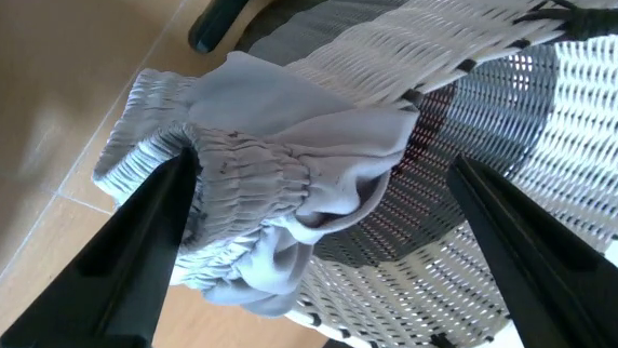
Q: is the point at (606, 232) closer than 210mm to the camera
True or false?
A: False
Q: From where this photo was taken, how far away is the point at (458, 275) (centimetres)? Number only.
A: 45.0
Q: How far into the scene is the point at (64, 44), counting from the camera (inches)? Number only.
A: 17.4
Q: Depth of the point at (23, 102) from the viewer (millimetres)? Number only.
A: 450
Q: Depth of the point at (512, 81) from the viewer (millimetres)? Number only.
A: 539
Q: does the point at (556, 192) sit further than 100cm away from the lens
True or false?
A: False
